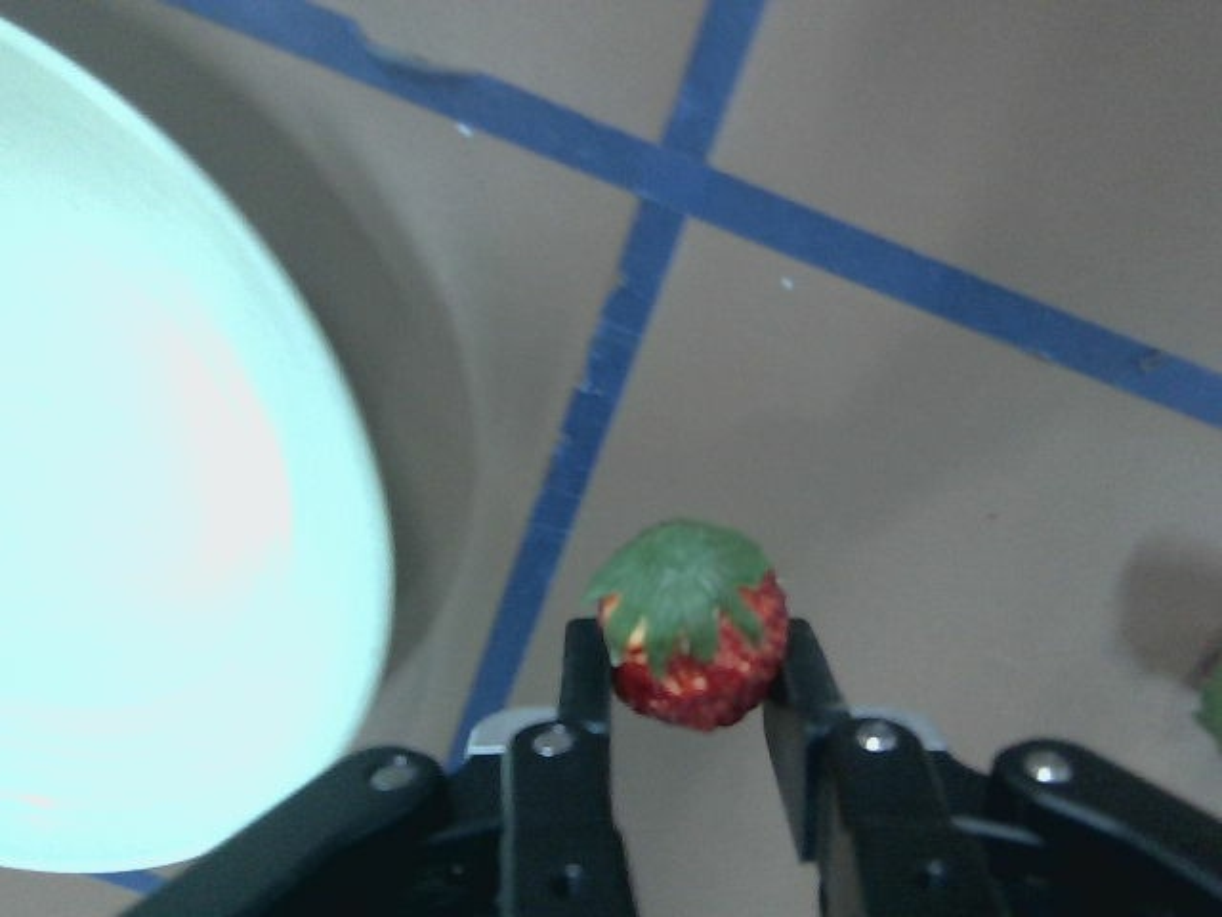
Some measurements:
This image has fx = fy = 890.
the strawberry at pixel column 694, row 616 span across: 2.8 cm.
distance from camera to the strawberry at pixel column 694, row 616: 12.9 cm.
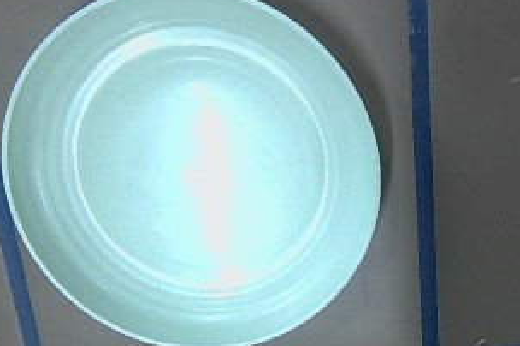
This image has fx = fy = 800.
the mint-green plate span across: 19.5 cm.
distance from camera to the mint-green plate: 43.3 cm.
